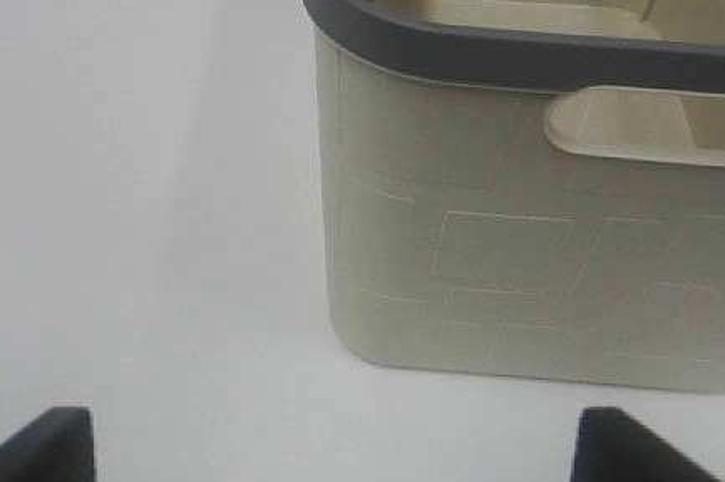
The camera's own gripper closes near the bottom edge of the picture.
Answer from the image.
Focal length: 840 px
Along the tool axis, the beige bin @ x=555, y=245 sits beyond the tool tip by 18.9 centimeters.
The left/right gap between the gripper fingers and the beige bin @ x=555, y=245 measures 8.6 centimeters right.
